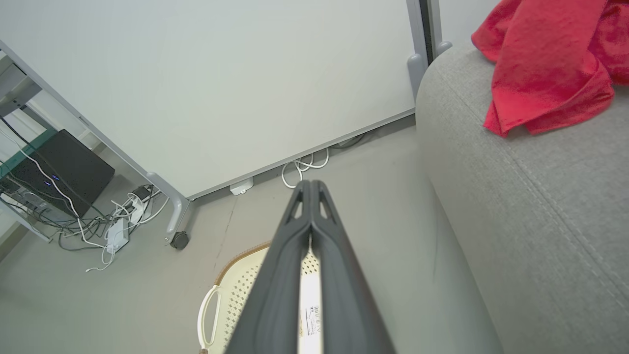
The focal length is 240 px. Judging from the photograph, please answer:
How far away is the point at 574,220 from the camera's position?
0.530 feet

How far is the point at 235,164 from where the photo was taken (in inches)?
33.68

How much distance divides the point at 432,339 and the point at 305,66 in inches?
26.25

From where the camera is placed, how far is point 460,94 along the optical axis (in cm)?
30.9

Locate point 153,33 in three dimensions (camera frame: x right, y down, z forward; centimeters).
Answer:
(-38.8, -34.8, 57.1)

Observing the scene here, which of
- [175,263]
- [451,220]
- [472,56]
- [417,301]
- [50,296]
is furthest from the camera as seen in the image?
[50,296]

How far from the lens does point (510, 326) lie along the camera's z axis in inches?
9.12

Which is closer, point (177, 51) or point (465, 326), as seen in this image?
point (465, 326)

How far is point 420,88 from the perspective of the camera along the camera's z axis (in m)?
0.433

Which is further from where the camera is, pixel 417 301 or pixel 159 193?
pixel 159 193

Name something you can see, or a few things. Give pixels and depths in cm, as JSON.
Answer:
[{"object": "power strip", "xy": [118, 233], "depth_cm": 112.8}, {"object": "clothing", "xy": [545, 64], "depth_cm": 19.1}]

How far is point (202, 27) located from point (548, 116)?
0.674 m

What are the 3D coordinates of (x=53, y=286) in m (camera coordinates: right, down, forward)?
(-1.290, 0.553, 1.121)

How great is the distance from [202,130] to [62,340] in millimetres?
960

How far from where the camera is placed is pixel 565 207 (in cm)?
16.9

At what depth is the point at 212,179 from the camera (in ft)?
2.951

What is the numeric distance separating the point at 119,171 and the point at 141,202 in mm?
1055

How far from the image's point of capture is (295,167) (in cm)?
92.7
